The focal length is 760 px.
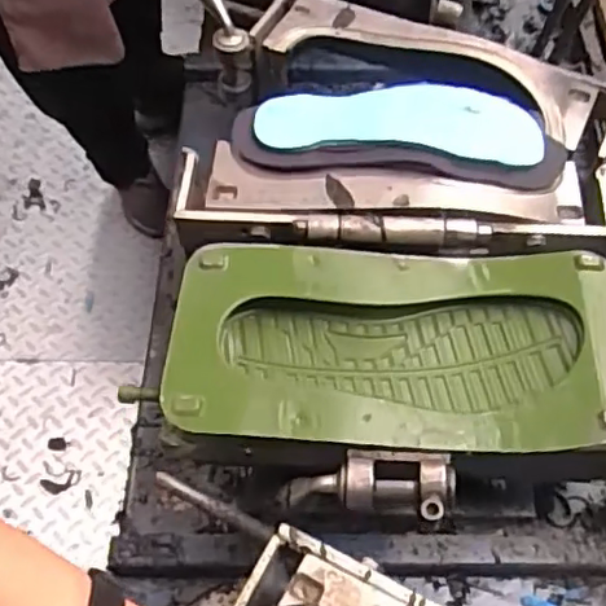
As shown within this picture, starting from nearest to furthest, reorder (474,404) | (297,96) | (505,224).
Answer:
(474,404)
(505,224)
(297,96)

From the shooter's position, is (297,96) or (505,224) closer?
(505,224)

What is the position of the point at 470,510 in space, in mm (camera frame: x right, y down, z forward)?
(149, 184, 664)

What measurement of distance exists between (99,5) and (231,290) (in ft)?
2.461

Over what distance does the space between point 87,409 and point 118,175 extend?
61.0 cm

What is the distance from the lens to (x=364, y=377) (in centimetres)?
59.4

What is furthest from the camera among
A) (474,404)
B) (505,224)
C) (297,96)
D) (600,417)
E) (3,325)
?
(3,325)

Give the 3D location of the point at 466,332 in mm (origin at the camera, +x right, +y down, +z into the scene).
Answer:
(132, 24, 608)

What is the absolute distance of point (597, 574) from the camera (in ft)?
2.071

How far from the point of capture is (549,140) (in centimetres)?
68.3

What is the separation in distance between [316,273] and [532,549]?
292 mm

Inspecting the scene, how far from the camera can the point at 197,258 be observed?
2.036 feet

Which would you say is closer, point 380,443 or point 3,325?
point 380,443

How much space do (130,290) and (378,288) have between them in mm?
1105

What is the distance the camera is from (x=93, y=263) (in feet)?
5.522

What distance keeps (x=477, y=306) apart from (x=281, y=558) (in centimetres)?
25.0

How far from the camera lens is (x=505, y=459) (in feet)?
1.728

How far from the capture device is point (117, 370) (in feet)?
5.021

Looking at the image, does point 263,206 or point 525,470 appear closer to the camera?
point 525,470

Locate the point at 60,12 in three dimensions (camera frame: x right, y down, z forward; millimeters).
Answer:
(-362, -435, 1179)

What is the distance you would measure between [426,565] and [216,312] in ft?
0.884

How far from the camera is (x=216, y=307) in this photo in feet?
1.944

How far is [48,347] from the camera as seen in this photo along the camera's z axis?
5.129 ft
